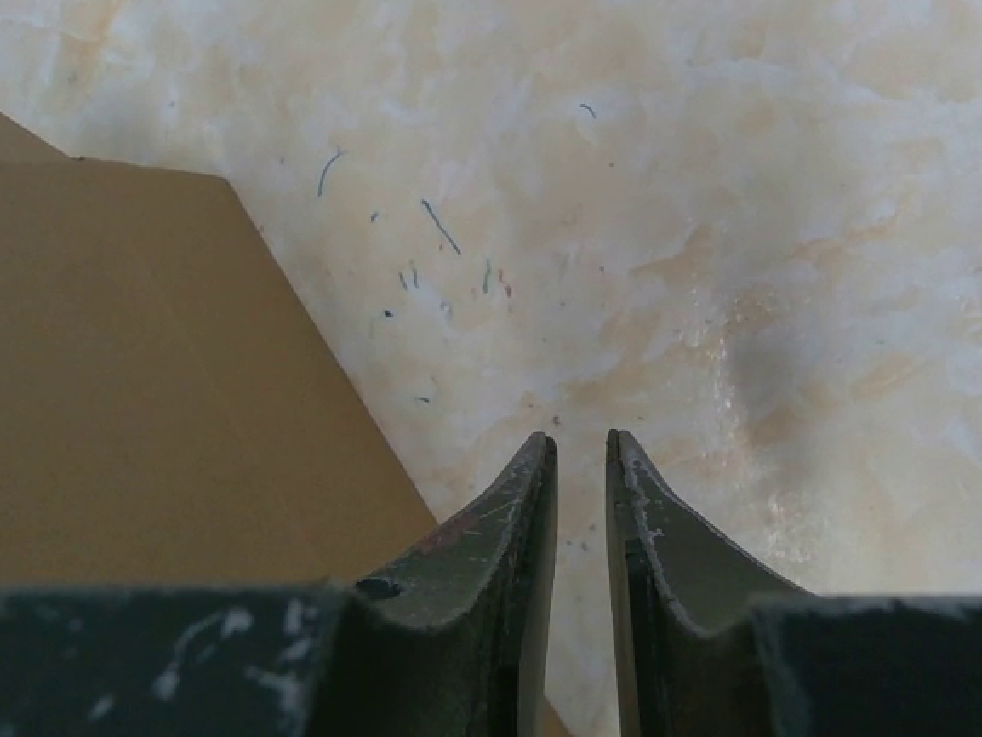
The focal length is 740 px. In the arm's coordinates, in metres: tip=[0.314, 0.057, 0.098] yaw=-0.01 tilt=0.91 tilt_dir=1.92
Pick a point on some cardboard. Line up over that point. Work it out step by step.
Cardboard: pixel (131, 439)
Where the gripper would land: (698, 402)
Offset right in the image ~ -0.117 m
Offset up in the image ~ -0.005 m
Image right, in the arm's axes = (cos(yaw), sin(yaw)) = (cos(-0.01), sin(-0.01)) = (1.000, -0.010)
Image up, in the arm's axes = (-sin(yaw), cos(yaw)) = (0.010, 1.000)
Move = offset right * image right + offset up * image up = -0.117 * (1.000, -0.010) + (-0.005) * (0.010, 1.000) = (-0.117, -0.004) m
Target = tip + move = (0.314, 0.057) + (-0.117, -0.004) = (0.197, 0.053) m
Length of the move = sqrt((-0.117)**2 + (-0.004)**2) = 0.117 m
Already lined up (within 0.02 m)? 0.117 >= 0.02, so no
